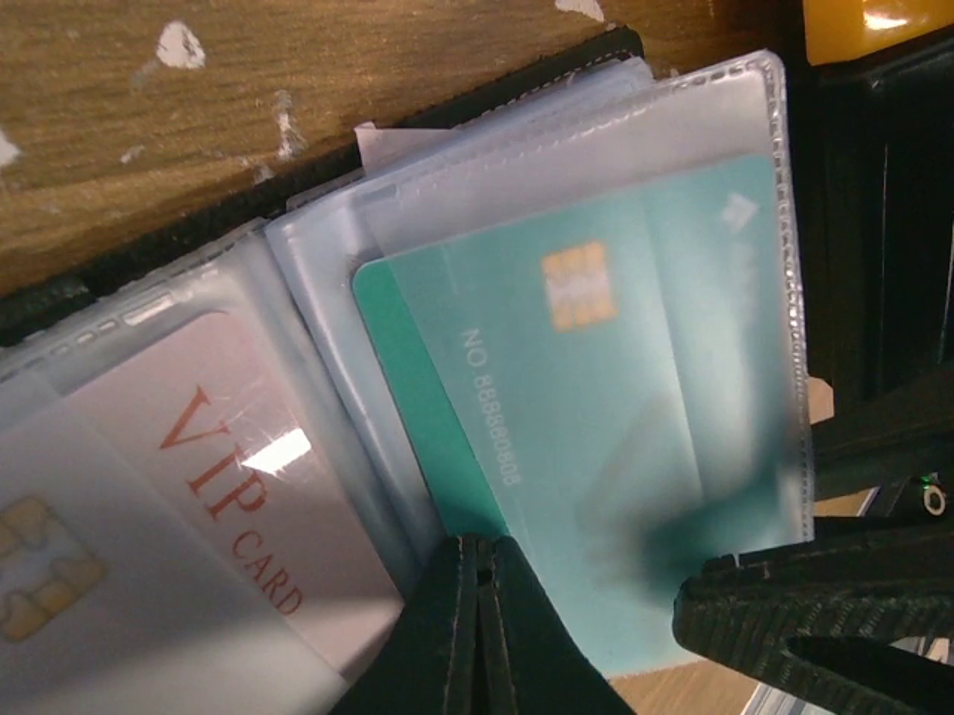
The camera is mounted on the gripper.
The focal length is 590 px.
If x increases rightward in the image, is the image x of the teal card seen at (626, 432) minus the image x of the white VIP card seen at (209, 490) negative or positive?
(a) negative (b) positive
b
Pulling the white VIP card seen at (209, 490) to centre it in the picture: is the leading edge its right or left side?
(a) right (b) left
a
